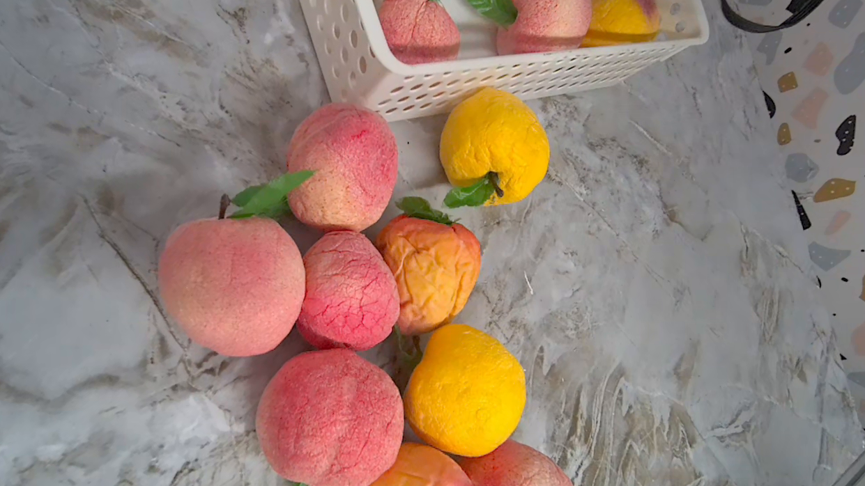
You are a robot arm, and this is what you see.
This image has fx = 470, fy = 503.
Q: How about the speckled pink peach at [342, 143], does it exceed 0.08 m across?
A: no
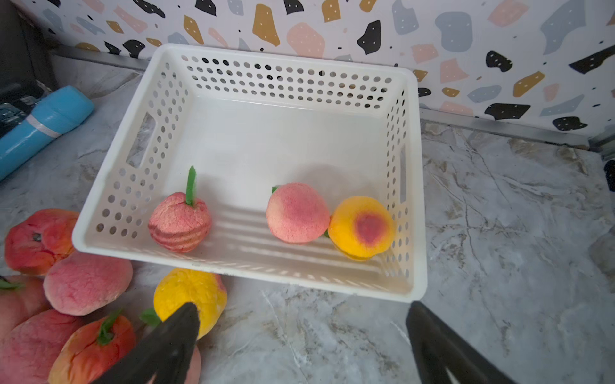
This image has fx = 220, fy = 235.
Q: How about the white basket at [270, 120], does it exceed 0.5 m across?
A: no
